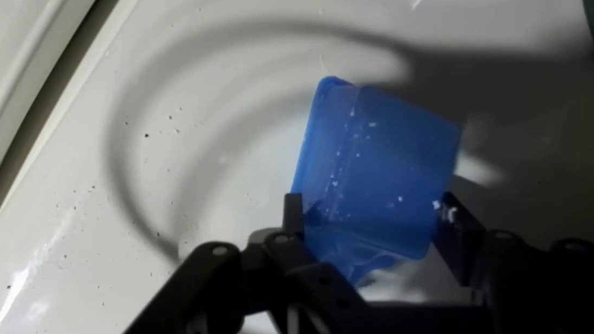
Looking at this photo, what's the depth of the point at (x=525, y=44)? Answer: About 21.7 centimeters.
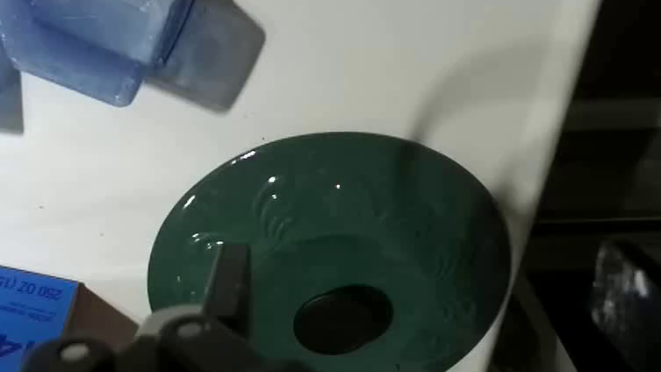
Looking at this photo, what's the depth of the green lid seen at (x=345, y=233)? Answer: About 39.5 centimeters.
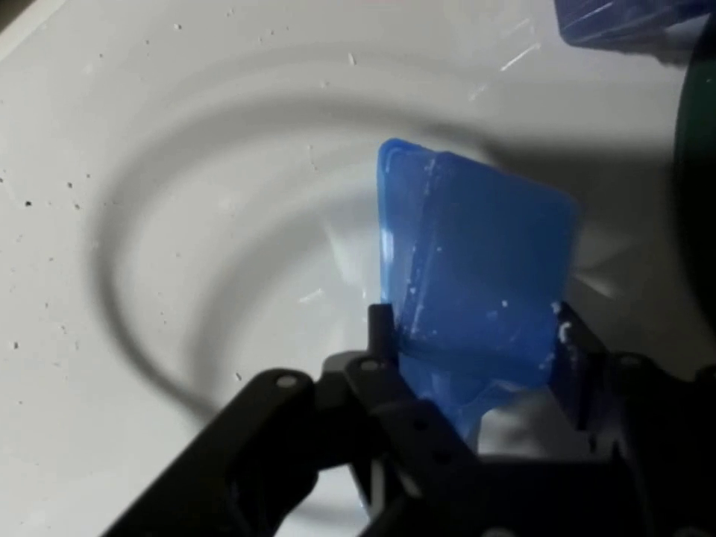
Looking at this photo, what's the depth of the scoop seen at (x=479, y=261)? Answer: About 14.6 centimeters.
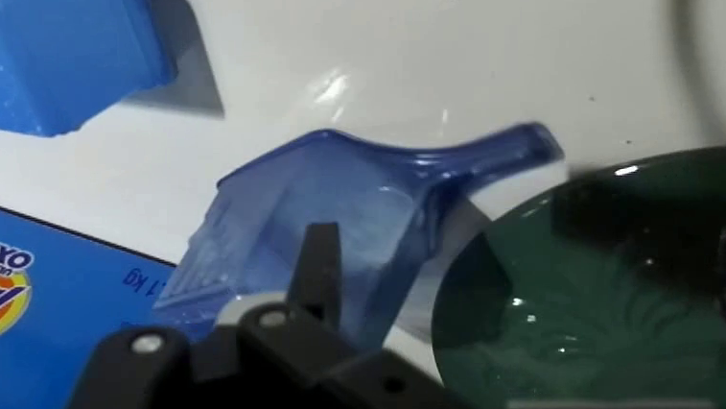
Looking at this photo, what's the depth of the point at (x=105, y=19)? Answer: About 21.5 centimeters.
